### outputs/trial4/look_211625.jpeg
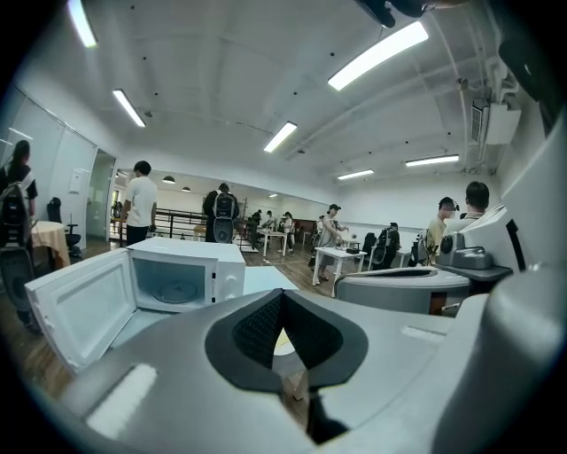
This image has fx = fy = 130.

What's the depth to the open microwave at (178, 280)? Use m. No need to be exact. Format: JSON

{"estimate_m": 0.5}

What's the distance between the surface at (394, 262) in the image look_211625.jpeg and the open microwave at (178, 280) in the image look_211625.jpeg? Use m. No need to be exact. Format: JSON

{"estimate_m": 4.7}

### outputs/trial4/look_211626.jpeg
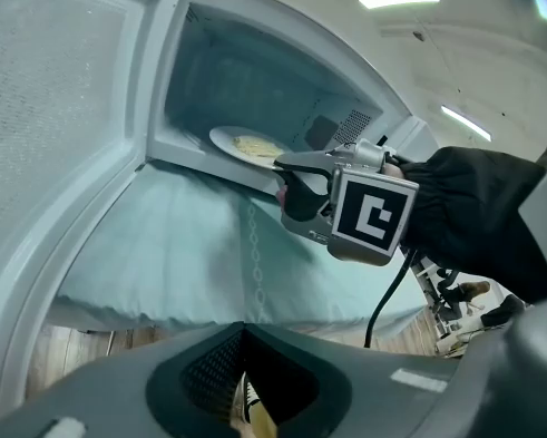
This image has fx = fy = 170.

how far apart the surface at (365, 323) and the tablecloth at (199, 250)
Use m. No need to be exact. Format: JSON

{"estimate_m": 0.3}

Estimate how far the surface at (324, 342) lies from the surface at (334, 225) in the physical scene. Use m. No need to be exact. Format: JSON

{"estimate_m": 0.1}

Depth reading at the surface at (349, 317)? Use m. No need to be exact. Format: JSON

{"estimate_m": 0.2}

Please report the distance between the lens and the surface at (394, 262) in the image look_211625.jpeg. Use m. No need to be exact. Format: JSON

{"estimate_m": 3.2}

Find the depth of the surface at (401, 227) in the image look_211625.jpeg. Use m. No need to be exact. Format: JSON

{"estimate_m": 3.6}

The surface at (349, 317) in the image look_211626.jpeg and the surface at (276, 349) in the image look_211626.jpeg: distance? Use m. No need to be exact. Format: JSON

{"estimate_m": 0.2}

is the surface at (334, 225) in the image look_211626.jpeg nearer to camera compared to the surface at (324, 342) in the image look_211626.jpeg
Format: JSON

{"estimate": false}

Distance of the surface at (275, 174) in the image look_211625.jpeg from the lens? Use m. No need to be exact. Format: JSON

{"estimate_m": 4.4}

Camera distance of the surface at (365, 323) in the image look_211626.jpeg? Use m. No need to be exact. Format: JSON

{"estimate_m": 0.2}

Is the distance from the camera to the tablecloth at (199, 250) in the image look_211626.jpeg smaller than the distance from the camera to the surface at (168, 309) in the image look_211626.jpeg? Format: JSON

{"estimate": false}

